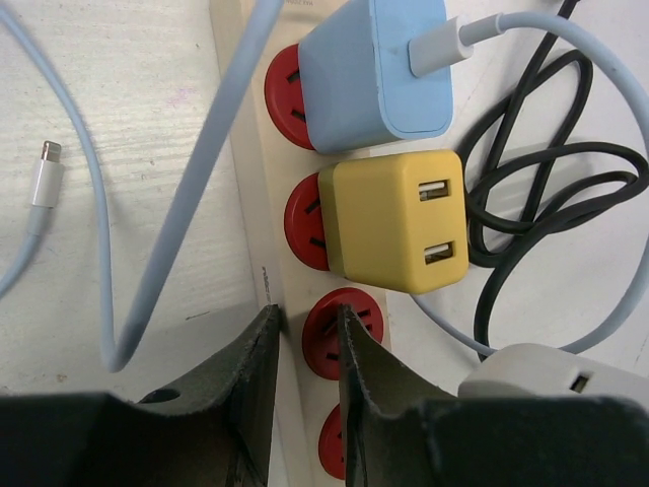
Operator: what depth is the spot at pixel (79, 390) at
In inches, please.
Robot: 5.3 in
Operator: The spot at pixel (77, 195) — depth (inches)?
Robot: 5.1 in
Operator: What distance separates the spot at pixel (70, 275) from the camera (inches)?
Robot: 5.1 in
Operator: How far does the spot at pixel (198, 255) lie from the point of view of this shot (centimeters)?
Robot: 15.1 cm
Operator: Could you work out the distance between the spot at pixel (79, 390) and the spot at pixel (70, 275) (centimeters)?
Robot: 4.0 cm
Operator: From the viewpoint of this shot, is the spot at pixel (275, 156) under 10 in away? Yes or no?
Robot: Yes
